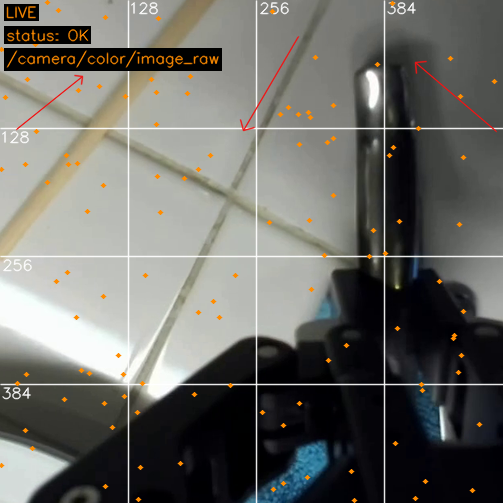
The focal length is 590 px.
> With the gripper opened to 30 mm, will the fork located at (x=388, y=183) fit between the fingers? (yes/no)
Yes
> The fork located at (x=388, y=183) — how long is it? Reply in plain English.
Roughly 60 mm at its longest.
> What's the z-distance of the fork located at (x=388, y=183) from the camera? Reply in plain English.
I'd say 158 mm.
